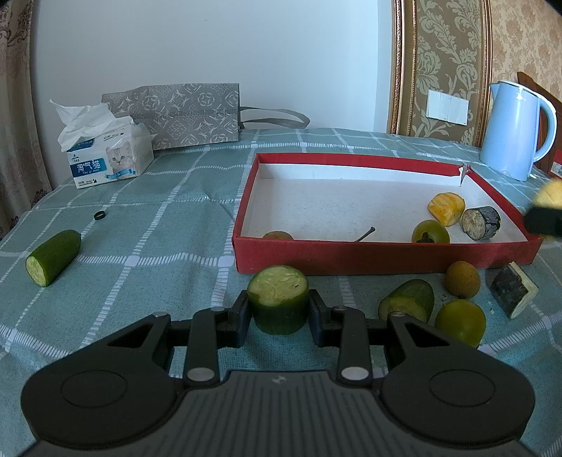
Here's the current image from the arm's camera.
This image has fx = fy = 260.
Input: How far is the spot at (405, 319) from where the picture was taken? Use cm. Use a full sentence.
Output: The picture puts the spot at (405, 319) at a depth of 8.5 cm.
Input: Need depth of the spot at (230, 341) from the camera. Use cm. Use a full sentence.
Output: By my estimate, the spot at (230, 341) is 9.8 cm from the camera.
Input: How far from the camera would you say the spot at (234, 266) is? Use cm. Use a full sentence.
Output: The distance from the camera to the spot at (234, 266) is 20.1 cm.
